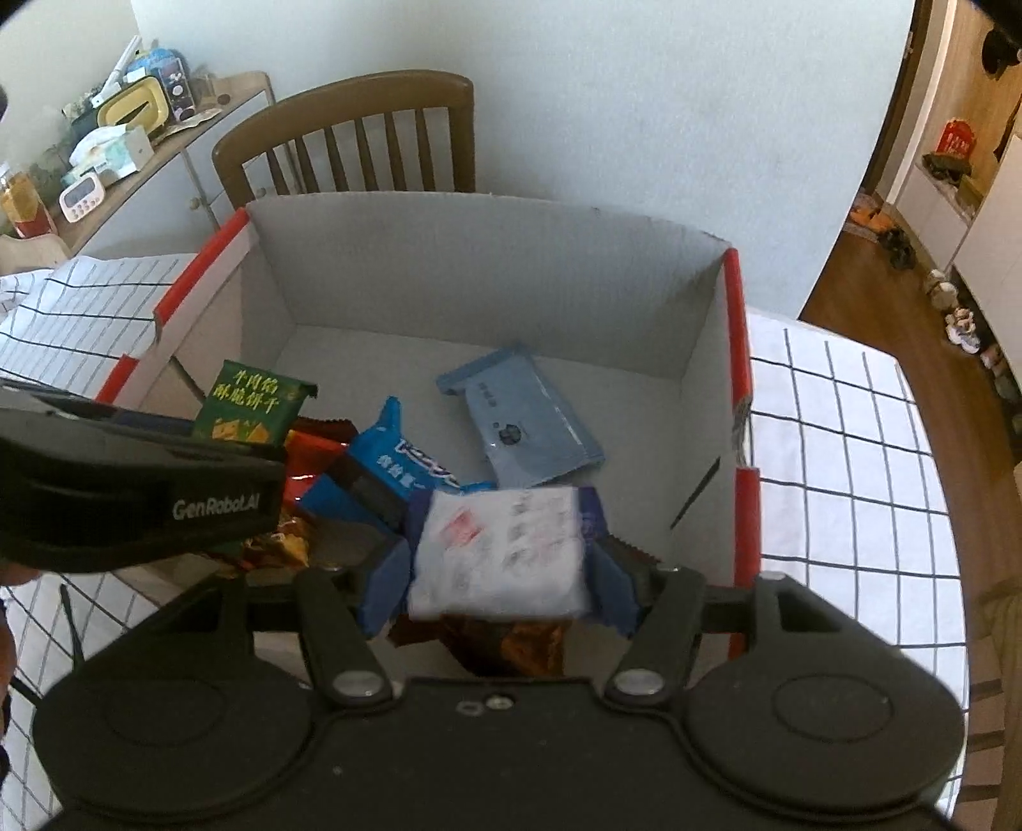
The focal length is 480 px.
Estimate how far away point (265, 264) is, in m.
0.264
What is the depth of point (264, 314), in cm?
27.9
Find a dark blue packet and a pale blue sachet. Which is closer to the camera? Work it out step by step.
Dark blue packet: at (396, 459), depth: about 20.5 cm
Pale blue sachet: at (520, 419), depth: about 25.0 cm
Depths: 20.5 < 25.0
Closer: dark blue packet
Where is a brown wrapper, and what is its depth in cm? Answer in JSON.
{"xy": [517, 643], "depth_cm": 15.2}
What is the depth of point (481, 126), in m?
0.814
